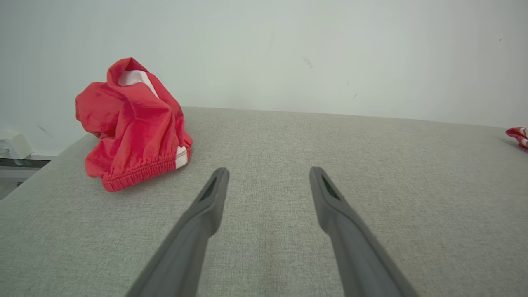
need width of the crumpled garment
Roughly is fine.
=> 11 cm.
Checking: how far is the crumpled garment from my camera right now? Roughly is fine.
=> 23 cm.
